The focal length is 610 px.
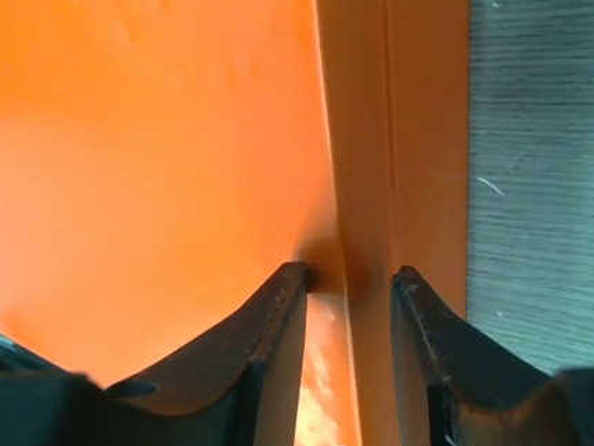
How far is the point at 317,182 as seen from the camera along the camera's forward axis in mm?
131

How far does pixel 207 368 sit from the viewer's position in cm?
8.6

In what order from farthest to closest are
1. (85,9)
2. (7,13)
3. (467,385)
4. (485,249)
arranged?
1. (485,249)
2. (7,13)
3. (85,9)
4. (467,385)

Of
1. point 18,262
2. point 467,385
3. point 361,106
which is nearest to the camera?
point 467,385

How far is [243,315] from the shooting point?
110 mm

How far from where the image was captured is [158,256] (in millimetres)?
182

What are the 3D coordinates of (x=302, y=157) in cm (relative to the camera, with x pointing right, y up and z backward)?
(0.1, 1.4, -13.1)

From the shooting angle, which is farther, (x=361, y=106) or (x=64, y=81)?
(x=64, y=81)

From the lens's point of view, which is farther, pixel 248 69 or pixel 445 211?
pixel 445 211

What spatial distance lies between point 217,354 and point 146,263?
0.102 metres

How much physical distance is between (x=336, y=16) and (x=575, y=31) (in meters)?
0.078

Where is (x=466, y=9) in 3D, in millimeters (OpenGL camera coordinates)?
(47, 60, -163)

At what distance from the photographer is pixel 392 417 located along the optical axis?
17.3 cm

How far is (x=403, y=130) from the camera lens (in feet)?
0.474

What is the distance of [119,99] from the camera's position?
161 mm

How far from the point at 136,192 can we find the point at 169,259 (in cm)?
2.1

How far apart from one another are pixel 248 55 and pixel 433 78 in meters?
0.053

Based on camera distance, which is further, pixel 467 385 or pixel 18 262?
pixel 18 262

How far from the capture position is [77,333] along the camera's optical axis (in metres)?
0.243

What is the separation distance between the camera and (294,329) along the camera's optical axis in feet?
0.398

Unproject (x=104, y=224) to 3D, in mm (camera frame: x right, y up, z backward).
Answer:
(-59, 0, -193)

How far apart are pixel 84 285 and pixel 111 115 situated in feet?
0.259
